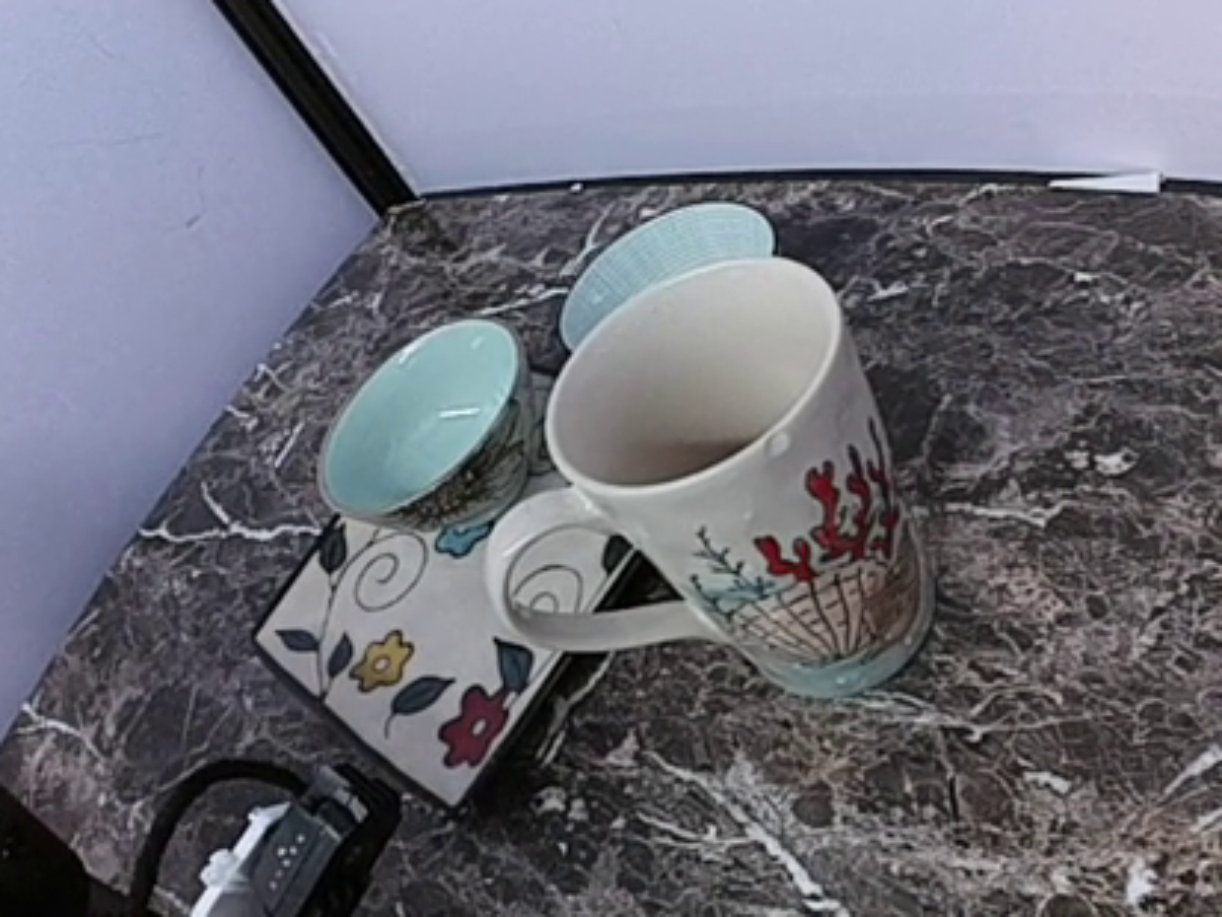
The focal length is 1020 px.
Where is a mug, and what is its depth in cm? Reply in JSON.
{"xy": [826, 569], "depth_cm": 30.0}
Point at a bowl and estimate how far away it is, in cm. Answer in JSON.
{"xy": [466, 474], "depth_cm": 42.5}
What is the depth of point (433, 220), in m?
0.755
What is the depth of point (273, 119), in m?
0.756
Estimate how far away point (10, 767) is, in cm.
57.5
